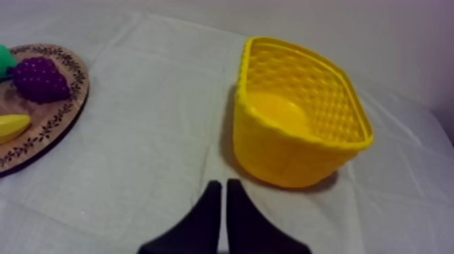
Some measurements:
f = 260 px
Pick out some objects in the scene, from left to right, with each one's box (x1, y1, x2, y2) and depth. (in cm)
brown patterned plate: [0, 44, 90, 177]; 28.7 cm
yellow toy banana: [0, 115, 30, 145]; 24.3 cm
purple toy grapes: [7, 57, 70, 104]; 28.7 cm
yellow plastic basket: [233, 37, 373, 188]; 44.6 cm

